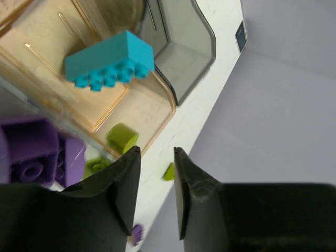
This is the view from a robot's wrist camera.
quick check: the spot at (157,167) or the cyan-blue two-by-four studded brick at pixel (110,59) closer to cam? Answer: The cyan-blue two-by-four studded brick at pixel (110,59).
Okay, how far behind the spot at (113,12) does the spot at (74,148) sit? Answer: About 0.029m further away.
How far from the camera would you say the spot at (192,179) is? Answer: 0.086m, roughly.
